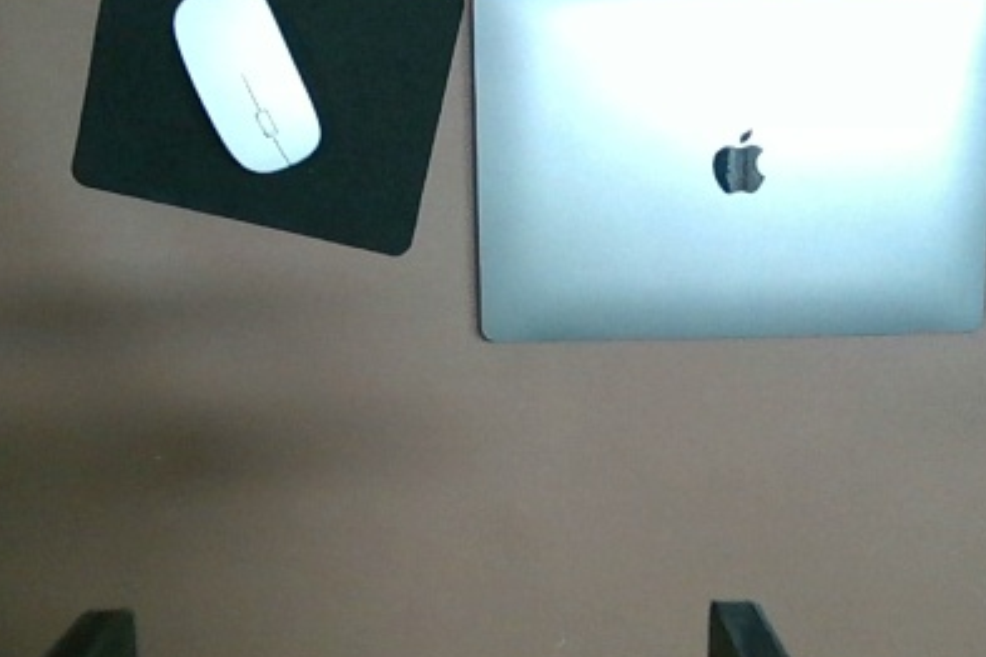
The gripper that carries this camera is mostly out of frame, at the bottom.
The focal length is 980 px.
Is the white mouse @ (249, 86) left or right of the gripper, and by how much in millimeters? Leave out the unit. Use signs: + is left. +127
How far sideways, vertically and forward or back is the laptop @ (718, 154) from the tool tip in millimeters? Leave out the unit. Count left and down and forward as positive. (-144, -88, +415)
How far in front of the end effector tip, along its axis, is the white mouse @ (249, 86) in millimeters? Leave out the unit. 401
